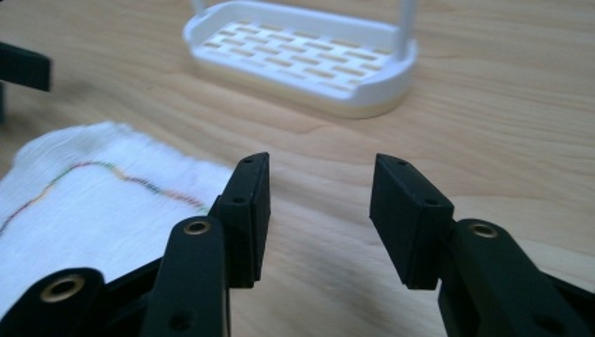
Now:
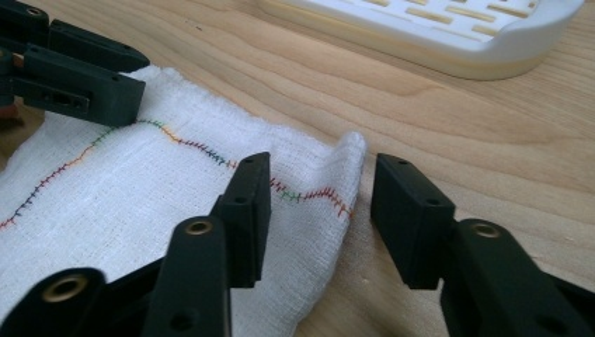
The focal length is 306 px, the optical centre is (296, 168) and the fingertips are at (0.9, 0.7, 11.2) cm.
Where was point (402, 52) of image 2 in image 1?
[301, 101]
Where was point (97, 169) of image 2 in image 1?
[56, 203]
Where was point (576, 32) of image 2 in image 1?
[426, 81]
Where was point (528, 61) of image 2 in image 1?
[387, 103]
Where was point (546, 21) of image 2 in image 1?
[390, 76]
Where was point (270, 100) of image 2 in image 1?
[201, 142]
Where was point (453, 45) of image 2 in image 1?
[331, 95]
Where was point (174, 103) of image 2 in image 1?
[124, 148]
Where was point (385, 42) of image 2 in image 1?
[288, 94]
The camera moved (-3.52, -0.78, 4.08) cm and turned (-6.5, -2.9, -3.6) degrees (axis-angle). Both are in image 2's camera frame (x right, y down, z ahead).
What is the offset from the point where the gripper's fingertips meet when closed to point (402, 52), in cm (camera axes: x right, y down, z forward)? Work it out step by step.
In image 1: (301, 101)
Lens distortion: small
Corrected for the turn = (301, 101) rotated by (6.5, 2.9, 3.6) degrees = (322, 64)
Shift in x = 322 - 402 = -80 px
Pixels from centre = 322 - 296 = 26 px
Depth = (focal length · move right - pixels from centre · move ahead) / shift = (306 · (-3.52) - 26 · 4.08) / (-80) = (-1077.12 - 106.08) / (-80) = -1183.2 / (-80) = 14.8 cm
Right of the camera = (x - centre x) · depth / focal length = (402 - 296) · 14.8 / 306 = 5.1 cm
Down from the camera = (y - centre y) · depth / focal length = (52 - 168) · 14.8 / 306 = -5.6 cm
From the fingertips = (right, down, depth) - fingertips = (5.1, -5.6, 14.8) - (0.9, 0.7, 11.2) = (4.2, -6.3, 3.6) cm
Between the fingers? no
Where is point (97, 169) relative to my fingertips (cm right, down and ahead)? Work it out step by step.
In image 1: (56, 203)
Lens distortion: small, but there's too little parallax to triangulate reliably
Depth ≈ 11.6 cm
Right of the camera = (x - centre x) · depth / focal length = (97 - 296) · 11.6 / 306 = -7.5 cm
Down from the camera = (y - centre y) · depth / focal length = (169 - 168) · 11.6 / 306 = 0.0 cm
From the fingertips = (right, down, depth) - fingertips = (-7.5, 0.0, 11.6) - (0.9, 0.7, 11.2) = (-8.4, -0.7, 0.4) cm
Between the fingers? no
